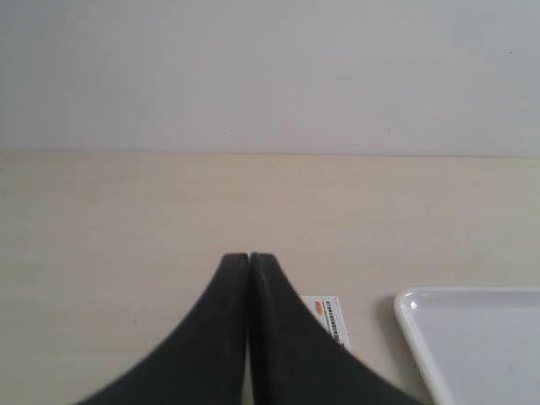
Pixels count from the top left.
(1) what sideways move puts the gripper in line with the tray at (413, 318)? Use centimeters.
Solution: 14.2 centimetres right
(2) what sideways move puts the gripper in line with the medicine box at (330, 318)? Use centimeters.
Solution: 6.9 centimetres right
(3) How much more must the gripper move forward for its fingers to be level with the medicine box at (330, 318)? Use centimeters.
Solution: ~22.0 centimetres
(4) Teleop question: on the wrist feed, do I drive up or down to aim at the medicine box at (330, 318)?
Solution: Down
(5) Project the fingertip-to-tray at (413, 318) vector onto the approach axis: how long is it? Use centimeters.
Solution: ~22.2 centimetres
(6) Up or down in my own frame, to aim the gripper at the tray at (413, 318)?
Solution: Down
